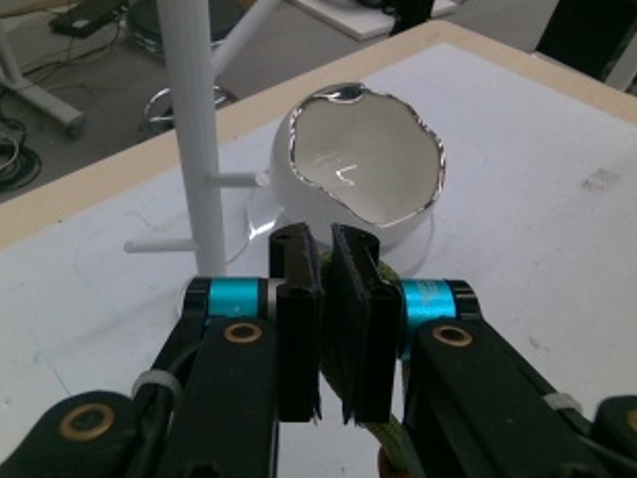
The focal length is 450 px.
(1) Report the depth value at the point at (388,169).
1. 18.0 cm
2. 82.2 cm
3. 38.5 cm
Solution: 3
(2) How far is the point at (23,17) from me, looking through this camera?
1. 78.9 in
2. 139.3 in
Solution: 1
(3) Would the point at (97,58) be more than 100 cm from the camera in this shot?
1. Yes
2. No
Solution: 1
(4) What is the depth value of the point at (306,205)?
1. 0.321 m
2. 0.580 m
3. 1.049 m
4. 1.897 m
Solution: 1
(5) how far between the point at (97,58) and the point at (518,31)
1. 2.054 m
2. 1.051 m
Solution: 1
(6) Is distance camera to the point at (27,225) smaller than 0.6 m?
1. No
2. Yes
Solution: 2
